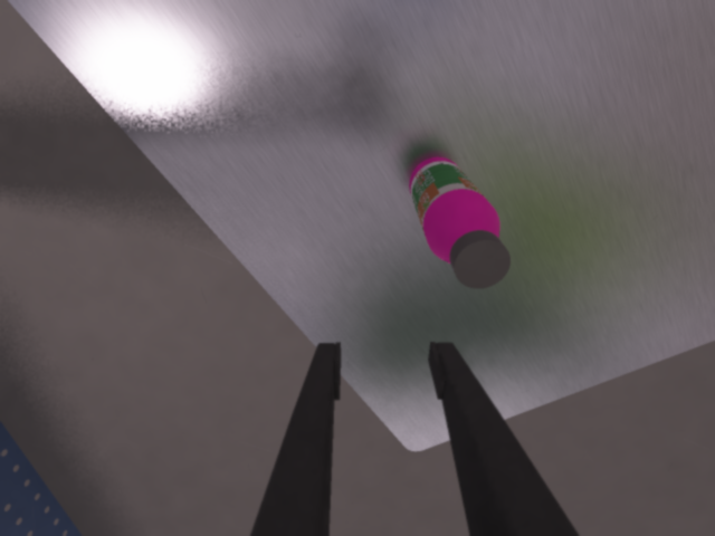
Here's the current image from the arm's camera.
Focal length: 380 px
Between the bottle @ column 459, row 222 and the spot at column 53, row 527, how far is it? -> approx. 76.1 cm
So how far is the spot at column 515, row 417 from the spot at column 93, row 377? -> approx. 52.3 cm
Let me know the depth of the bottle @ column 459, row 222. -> approx. 22.0 cm
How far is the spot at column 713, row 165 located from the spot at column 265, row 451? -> approx. 58.4 cm
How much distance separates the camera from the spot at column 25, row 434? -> approx. 51.1 cm
